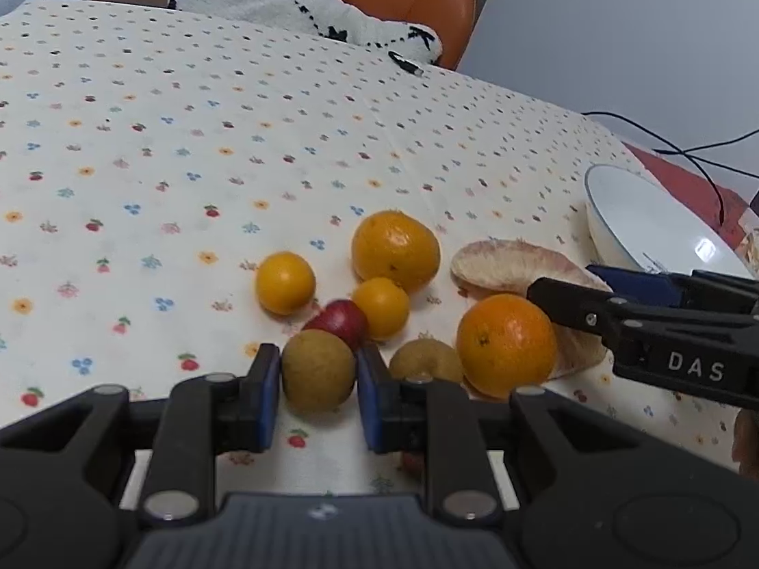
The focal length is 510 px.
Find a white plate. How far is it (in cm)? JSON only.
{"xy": [640, 228], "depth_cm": 35.9}
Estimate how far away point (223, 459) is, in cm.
14.6
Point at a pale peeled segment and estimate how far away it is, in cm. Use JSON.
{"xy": [496, 265], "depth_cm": 24.1}
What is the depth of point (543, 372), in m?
0.182
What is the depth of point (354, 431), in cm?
16.7
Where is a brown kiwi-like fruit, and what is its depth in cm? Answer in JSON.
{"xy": [317, 360], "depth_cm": 14.6}
